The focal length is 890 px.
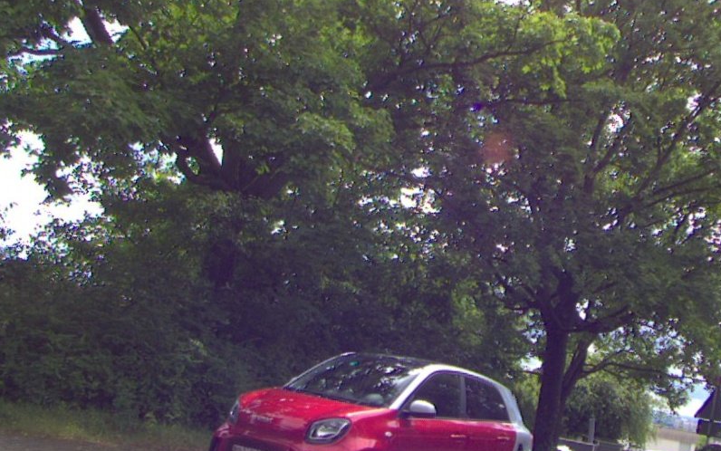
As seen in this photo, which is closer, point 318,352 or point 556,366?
point 318,352

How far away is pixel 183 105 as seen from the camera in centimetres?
1072

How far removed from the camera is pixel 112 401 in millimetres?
11845

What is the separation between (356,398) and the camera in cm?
927

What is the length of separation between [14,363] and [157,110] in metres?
3.46

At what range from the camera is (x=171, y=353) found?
1185 cm

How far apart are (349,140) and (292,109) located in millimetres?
815

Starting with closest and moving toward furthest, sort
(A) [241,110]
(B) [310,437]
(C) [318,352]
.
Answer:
(B) [310,437], (A) [241,110], (C) [318,352]

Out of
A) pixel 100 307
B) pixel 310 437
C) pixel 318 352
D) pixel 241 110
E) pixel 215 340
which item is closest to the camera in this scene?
pixel 310 437

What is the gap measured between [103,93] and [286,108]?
2.00 metres

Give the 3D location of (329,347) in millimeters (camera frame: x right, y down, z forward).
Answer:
(-563, 2142, 16164)

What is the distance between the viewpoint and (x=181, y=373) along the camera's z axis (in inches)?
468

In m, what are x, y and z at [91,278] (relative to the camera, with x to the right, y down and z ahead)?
(-4.22, 0.83, 14.33)

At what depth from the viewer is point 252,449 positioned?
749 centimetres

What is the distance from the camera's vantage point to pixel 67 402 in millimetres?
11136

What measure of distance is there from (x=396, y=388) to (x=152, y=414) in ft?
13.4

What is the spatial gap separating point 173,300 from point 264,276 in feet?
8.92

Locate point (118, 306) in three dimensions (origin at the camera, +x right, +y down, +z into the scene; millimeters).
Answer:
(-3327, 1102, 12475)

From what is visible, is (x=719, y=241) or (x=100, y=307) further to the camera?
(x=719, y=241)

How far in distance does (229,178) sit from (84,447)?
661cm

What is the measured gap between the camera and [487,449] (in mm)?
8581

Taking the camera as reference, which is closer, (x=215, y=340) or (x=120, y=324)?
(x=120, y=324)

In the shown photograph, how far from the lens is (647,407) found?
50569 mm
